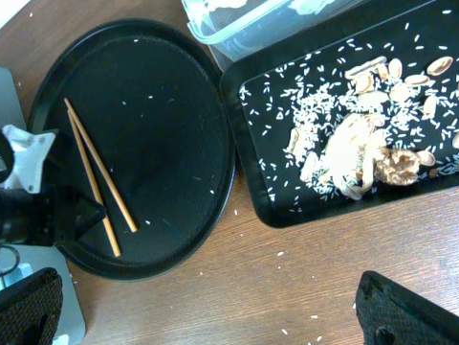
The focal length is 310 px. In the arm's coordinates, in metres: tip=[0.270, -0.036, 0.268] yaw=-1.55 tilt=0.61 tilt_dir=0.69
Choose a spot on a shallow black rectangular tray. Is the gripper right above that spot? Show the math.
Shallow black rectangular tray: at (373, 24)
Where the gripper would land: (304, 212)
Offset right in the picture ≈ 0.070 m
Offset up in the picture ≈ 0.198 m
Picture right, in the arm's axes = (cos(yaw), sin(yaw)) = (cos(-1.55), sin(-1.55)) = (0.021, -1.000)
Picture up, in the arm's axes = (-sin(yaw), cos(yaw)) = (1.000, 0.021)
Move = offset right × picture right + offset up × picture up = 0.070 × (0.021, -1.000) + 0.198 × (1.000, 0.021) = (0.199, -0.066) m
Target = tip + move = (0.270, -0.036) + (0.199, -0.066) = (0.469, -0.102) m
Length of the move = √(0.199² + (-0.066)²) = 0.210 m
Lined up (within 0.02 m)? 0.210 ≥ 0.02, so no
